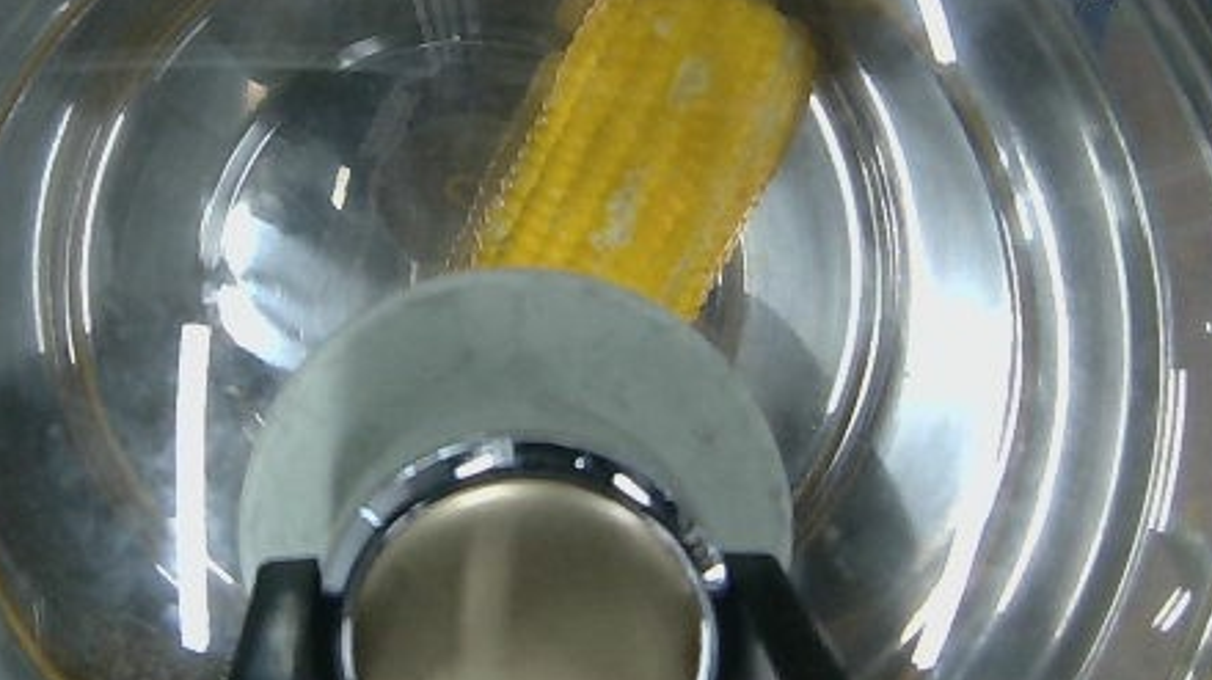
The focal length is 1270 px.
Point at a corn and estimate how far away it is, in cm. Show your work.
Location: (667, 139)
Opposite edges: (547, 90), (756, 205)
Apparent size = sqrt((756 - 547)**2 + (205 - 90)**2) = 239 px
True size ~ 5.0 cm
Distance = focal length * true size / apparent size = 1270 * 5.0 / 239 = 26.6 cm
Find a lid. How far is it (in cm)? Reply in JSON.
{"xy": [59, 191], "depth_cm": 25.6}
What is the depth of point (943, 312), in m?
0.262
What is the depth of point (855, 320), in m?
0.291
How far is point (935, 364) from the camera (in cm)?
26.6
